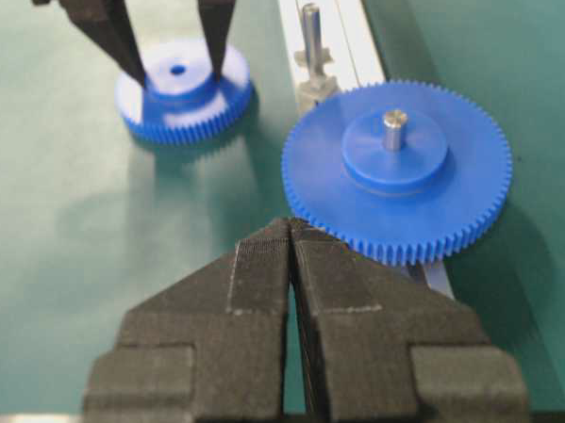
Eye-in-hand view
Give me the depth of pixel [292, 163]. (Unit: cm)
34.2 centimetres.
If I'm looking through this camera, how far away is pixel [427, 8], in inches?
19.4 inches.
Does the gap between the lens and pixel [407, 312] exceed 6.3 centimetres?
Yes.
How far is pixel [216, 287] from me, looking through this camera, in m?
0.104 metres.
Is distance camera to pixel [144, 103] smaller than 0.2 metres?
No.
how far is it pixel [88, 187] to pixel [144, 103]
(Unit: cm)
7.2 centimetres.
